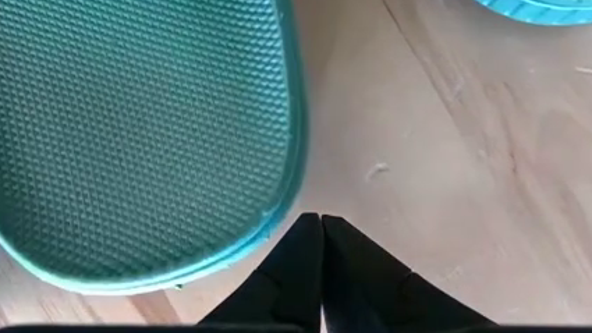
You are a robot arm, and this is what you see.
- lens-to-pixel (560, 212) distance (metres): 0.117
- pixel (106, 318) distance from viewpoint (metres): 0.123
- distance camera to pixel (432, 21) (metres): 0.118
- camera range to pixel (259, 94) (metres): 0.098
- pixel (173, 144) depth (metres): 0.099
- pixel (117, 322) distance from viewpoint (metres): 0.123
